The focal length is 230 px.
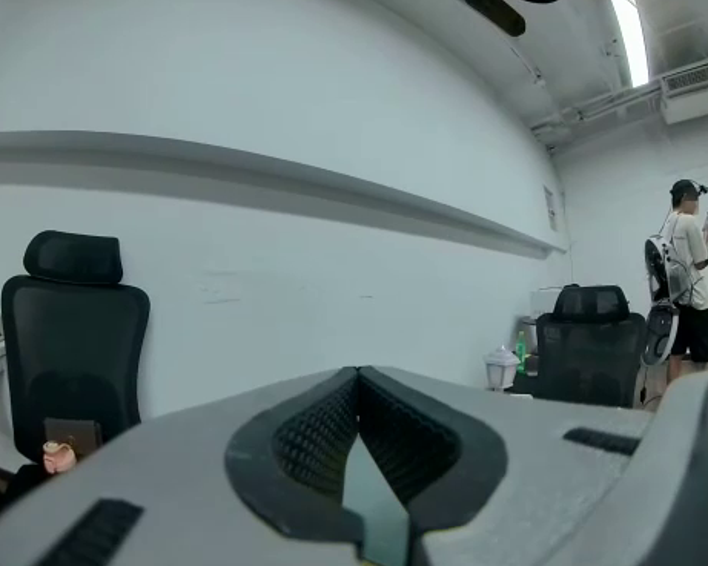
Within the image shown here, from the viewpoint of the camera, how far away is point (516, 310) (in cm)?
197.8

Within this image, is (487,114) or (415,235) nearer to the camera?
(415,235)

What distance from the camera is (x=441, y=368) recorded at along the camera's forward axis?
4.622 ft

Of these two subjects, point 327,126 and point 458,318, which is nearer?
point 327,126

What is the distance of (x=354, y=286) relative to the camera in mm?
1094

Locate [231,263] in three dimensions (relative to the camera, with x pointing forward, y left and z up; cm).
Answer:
(82.3, 47.0, 6.9)

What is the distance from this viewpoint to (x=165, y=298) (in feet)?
2.307

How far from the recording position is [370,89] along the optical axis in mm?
964

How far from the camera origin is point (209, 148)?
647mm

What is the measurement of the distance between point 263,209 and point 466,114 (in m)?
1.695

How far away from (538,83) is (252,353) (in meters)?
3.227

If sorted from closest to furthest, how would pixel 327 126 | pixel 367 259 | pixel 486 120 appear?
pixel 327 126
pixel 367 259
pixel 486 120

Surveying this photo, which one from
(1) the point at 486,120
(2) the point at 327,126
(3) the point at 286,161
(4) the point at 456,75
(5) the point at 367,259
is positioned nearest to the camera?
(3) the point at 286,161

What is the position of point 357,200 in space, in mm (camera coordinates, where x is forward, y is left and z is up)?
(1105, -16, 414)

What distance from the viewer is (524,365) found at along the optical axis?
1320 mm

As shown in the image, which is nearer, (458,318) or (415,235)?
(415,235)

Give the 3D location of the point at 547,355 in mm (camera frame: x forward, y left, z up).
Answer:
(970, -971, -392)

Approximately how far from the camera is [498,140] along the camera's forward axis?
1.673m

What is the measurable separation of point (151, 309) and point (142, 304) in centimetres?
6.2

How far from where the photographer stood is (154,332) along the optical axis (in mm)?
682

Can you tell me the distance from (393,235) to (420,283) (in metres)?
0.318

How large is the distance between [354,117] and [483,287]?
4.859 ft

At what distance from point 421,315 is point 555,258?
2.989 m
